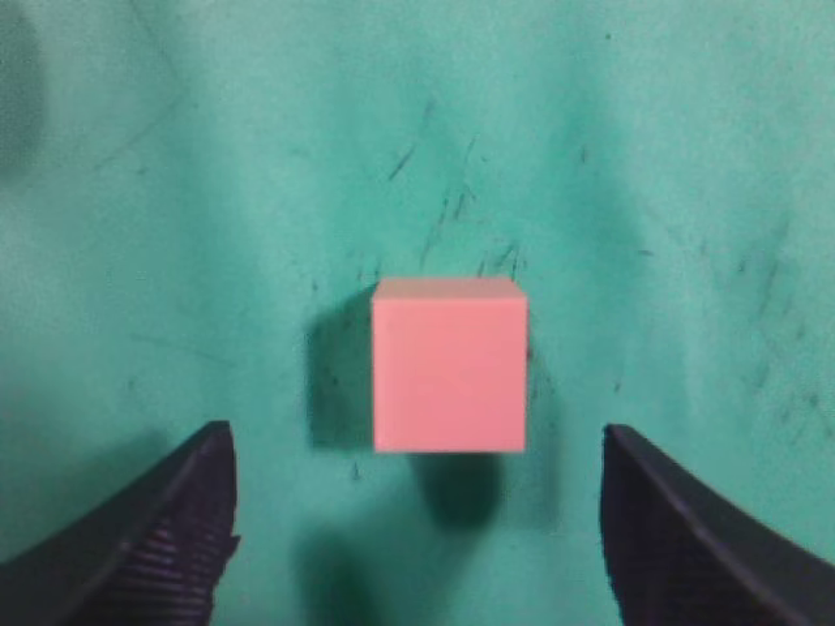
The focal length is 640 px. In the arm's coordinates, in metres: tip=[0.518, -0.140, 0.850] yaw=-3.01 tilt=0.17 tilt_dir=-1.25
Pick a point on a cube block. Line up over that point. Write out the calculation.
Cube block: at (452, 363)
Going straight down, the gripper lands at: (414, 415)
Offset right in the picture ≈ 0.007 m
Offset up in the picture ≈ 0.010 m
Picture right, in the arm's axes = (cos(yaw), sin(yaw)) = (cos(-3.01), sin(-3.01)) = (-0.991, -0.131)
Picture up, in the arm's axes = (-sin(yaw), cos(yaw)) = (0.131, -0.991)
Move = offset right × picture right + offset up × picture up = 0.007 × (-0.991, -0.131) + 0.010 × (0.131, -0.991) = (-0.006, -0.011) m
Goal = tip + move = (0.518, -0.140) + (-0.006, -0.011) = (0.512, -0.151) m
Length of the move = √((-0.006)² + (-0.011)²) = 0.013 m
Lined up to begin with (within 0.02 m)? 0.013 < 0.02, so yes
